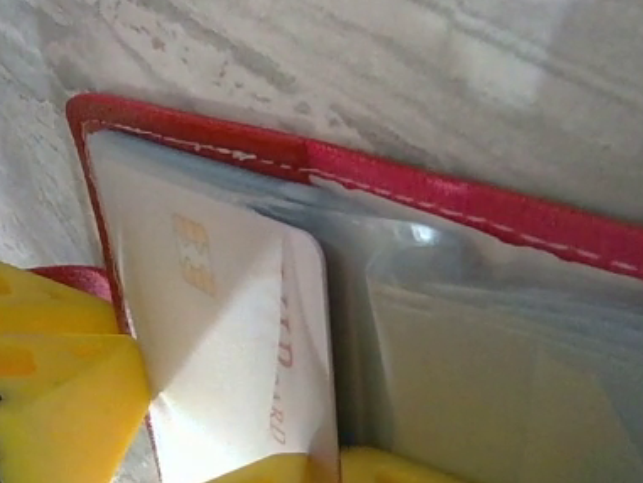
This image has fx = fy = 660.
Find a credit card. Give the pixel, then the depth in millimetres. Don't guess: give "not visible" if it isn't shown.
=> column 221, row 333, 100 mm
